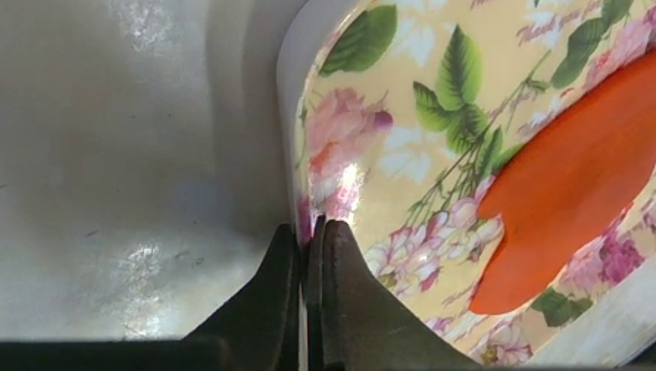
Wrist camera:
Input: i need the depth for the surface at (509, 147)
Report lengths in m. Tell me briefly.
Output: 0.193 metres from the camera.
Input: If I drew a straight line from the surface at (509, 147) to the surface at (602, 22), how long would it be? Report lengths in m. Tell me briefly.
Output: Best guess: 0.045 metres.
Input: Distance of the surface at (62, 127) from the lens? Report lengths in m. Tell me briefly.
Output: The depth is 0.102 metres.
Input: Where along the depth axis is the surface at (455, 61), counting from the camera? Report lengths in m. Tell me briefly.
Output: Estimated at 0.150 metres.
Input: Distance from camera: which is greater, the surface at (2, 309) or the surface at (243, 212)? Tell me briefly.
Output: The surface at (243, 212) is the farther one.
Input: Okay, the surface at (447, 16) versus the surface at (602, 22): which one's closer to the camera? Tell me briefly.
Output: Going with the surface at (447, 16).
